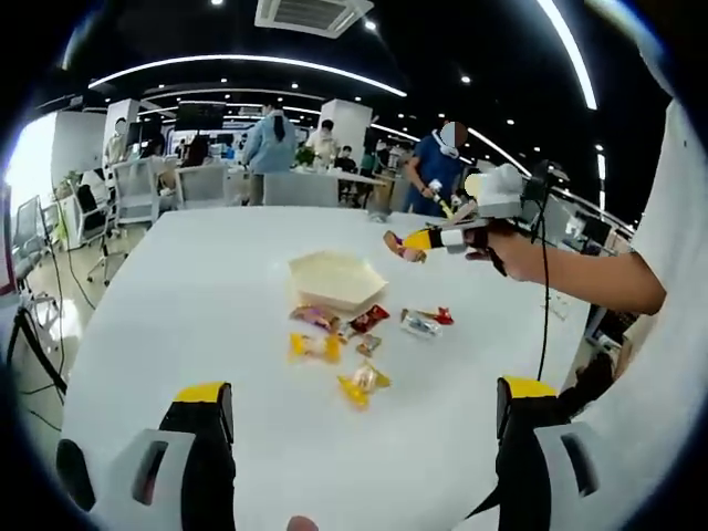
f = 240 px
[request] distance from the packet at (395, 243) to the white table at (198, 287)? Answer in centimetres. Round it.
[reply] Around 40 centimetres.
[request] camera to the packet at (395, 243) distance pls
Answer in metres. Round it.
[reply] Around 0.37 metres.
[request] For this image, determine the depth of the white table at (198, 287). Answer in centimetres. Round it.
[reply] Around 40 centimetres.
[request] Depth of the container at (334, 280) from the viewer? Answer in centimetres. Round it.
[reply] Around 52 centimetres.
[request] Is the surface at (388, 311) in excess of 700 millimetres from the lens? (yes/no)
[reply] No.
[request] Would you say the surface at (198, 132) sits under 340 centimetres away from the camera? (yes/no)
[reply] Yes.
